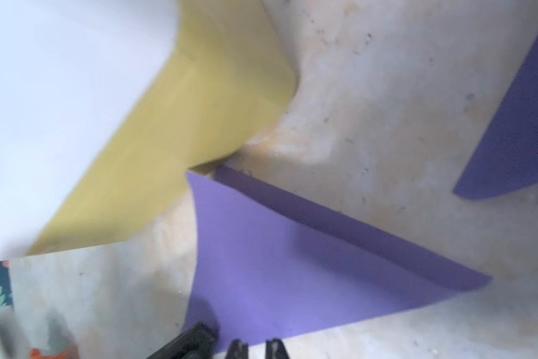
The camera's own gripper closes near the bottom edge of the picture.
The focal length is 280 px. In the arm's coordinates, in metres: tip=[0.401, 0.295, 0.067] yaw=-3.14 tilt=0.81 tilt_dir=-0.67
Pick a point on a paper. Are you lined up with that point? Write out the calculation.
Paper: pixel (297, 269)
Going straight down, the gripper lands at: (320, 306)
Error right in the image ≈ -0.010 m
Error up in the image ≈ 0.016 m
Image right, in the arm's axes = (cos(yaw), sin(yaw)) = (cos(-3.14), sin(-3.14)) = (-1.000, -0.002)
Image up, in the arm's axes = (-sin(yaw), cos(yaw)) = (0.002, -1.000)
Move = error right * image right + error up * image up = -0.010 * (-1.000, -0.002) + 0.016 * (0.002, -1.000) = (0.010, -0.016) m
Target = tip + move = (0.401, 0.295) + (0.010, -0.016) = (0.411, 0.279) m
Distance to move = sqrt(0.010^2 + (-0.016)^2) = 0.019 m
Lined up (within 0.02 m)? 0.019 < 0.02, so yes
